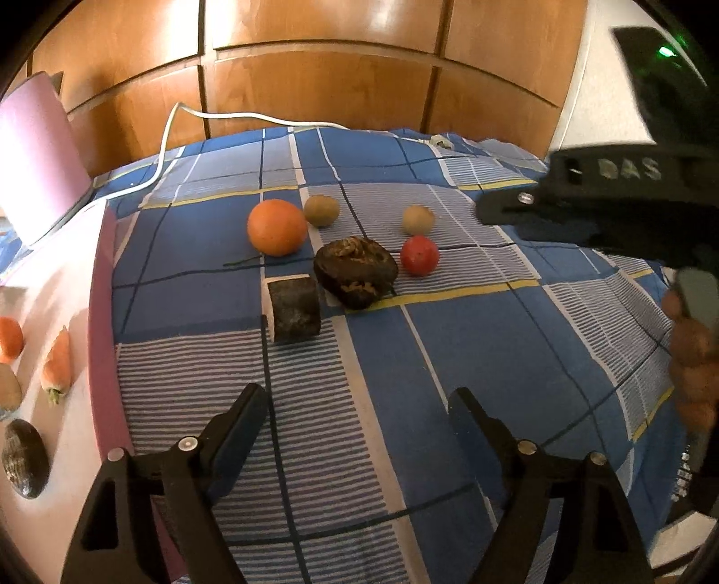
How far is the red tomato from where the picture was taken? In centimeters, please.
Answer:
Around 17 centimetres
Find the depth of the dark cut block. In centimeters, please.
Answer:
Around 12 centimetres
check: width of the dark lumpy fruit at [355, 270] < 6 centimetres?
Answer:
Yep
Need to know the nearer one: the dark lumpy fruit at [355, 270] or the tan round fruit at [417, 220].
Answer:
The dark lumpy fruit
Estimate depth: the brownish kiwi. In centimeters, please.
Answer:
Around 19 centimetres
